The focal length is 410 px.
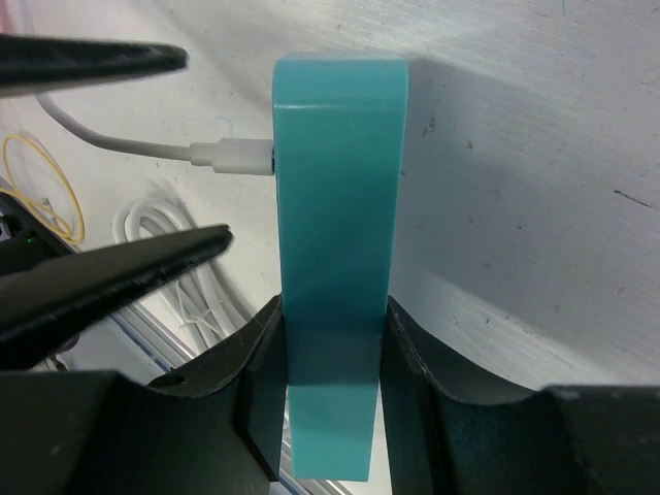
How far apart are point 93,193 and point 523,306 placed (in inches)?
13.20

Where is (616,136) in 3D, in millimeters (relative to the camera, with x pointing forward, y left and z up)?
(104, -72, 30)

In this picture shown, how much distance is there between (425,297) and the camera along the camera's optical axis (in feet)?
0.547

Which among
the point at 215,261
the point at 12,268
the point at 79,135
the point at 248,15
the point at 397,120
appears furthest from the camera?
the point at 12,268

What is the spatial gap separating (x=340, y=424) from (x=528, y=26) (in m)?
0.139

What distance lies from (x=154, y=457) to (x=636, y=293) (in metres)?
0.131

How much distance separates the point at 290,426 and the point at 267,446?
6.0 cm

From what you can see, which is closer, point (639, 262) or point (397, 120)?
point (397, 120)

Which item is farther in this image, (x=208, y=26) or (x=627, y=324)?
(x=208, y=26)

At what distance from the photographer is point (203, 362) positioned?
0.272ft

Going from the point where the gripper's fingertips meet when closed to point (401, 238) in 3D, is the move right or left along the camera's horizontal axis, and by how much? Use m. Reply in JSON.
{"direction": "right", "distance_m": 0.026}

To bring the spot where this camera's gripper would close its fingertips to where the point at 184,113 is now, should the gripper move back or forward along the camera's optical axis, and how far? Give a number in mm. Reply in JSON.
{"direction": "forward", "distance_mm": 61}

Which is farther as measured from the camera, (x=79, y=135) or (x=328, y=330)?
(x=79, y=135)

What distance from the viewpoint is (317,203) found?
0.102 meters

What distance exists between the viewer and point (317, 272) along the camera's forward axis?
0.113m

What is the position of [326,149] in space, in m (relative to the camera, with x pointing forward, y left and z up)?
(0.095, 0.003, 0.025)

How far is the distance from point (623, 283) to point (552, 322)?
0.027 metres

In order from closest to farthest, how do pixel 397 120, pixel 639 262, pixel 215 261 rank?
pixel 397 120
pixel 639 262
pixel 215 261

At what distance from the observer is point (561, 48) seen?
0.337ft

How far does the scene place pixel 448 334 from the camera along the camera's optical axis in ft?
0.554

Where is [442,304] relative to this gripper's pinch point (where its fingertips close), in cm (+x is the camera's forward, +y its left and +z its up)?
(1.4, -4.3, -0.3)

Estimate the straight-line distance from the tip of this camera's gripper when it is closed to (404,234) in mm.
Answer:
39

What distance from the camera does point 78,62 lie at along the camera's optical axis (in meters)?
0.081

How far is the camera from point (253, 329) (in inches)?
4.12

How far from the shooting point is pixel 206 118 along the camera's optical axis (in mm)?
201

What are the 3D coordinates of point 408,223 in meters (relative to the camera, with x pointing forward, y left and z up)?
(0.155, -0.027, 0.012)

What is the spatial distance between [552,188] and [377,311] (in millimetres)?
63
